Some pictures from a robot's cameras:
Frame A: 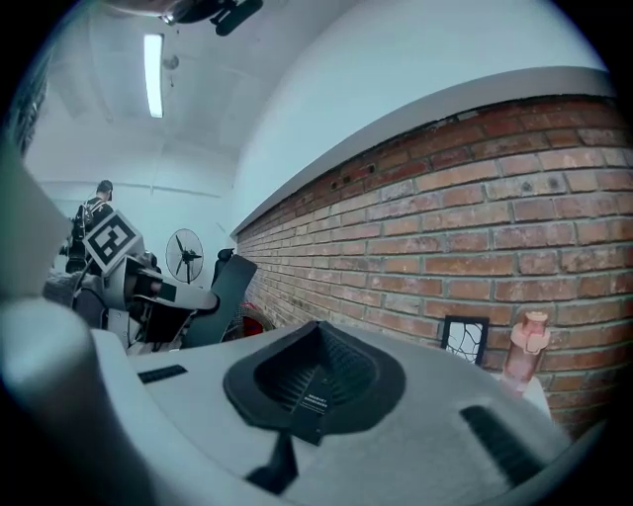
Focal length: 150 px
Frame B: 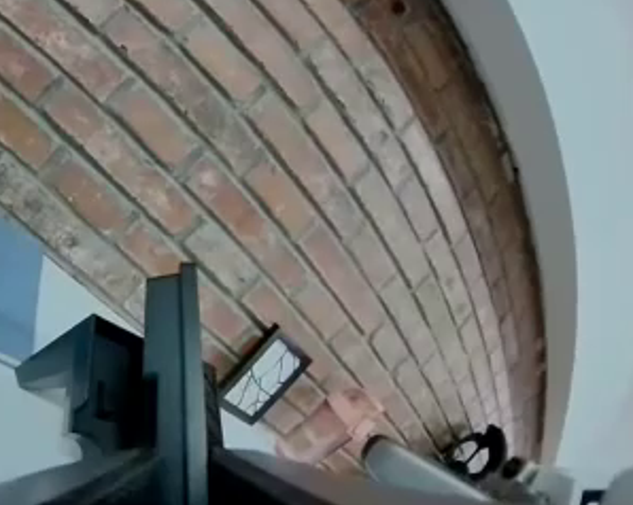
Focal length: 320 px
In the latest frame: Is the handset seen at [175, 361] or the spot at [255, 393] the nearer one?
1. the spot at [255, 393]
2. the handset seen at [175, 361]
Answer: 2.
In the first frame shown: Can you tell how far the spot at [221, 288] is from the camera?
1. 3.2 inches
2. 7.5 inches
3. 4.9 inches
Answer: 2.
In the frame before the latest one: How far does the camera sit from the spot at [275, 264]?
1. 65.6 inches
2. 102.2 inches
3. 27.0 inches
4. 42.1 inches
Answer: 4.
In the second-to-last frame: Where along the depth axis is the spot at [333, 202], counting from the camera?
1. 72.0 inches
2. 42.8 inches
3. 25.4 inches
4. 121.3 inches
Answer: 3.
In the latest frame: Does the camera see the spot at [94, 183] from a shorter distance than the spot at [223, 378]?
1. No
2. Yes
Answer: 2.
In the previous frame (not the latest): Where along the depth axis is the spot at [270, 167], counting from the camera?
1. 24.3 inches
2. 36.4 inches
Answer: 2.
